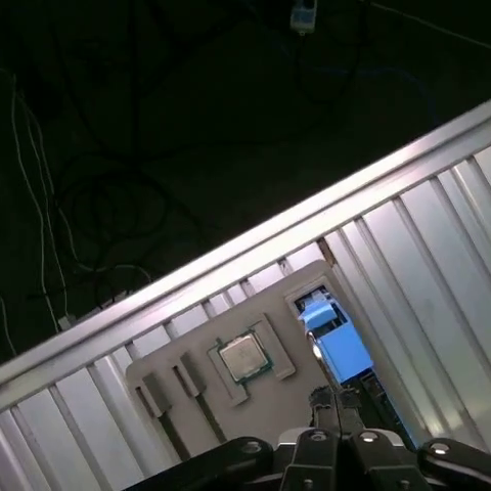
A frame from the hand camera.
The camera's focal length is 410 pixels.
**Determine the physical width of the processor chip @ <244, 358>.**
About 33 mm, judging by the image.

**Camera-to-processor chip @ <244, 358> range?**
349 mm or so.

